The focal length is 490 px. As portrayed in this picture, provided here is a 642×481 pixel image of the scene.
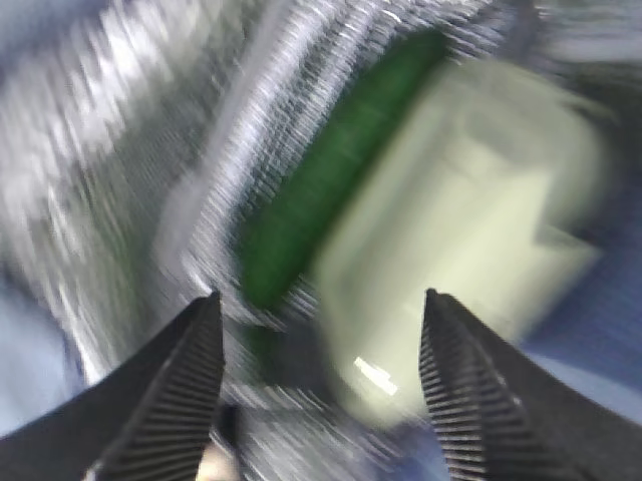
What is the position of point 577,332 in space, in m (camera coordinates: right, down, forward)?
(0.104, 0.045, 0.204)

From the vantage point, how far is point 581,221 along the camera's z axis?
20.2 centimetres

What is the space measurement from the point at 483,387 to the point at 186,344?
0.053 metres

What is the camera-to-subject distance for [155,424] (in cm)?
7.6

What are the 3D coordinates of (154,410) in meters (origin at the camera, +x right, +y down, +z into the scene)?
(-0.026, 0.029, 0.076)

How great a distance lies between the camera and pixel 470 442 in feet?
0.287

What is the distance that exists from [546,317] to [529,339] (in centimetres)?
1.4

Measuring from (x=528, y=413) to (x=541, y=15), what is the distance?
20.3 centimetres

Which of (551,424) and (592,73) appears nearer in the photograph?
(551,424)

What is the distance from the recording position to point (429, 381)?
0.366 ft

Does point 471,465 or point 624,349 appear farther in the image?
point 624,349

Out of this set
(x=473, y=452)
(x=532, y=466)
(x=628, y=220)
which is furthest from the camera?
(x=628, y=220)

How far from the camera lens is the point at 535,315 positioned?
217 mm

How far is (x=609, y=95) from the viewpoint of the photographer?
194 mm

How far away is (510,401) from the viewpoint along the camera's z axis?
0.241 feet

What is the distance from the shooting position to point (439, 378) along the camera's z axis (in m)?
0.105

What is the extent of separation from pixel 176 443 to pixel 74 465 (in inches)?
1.23
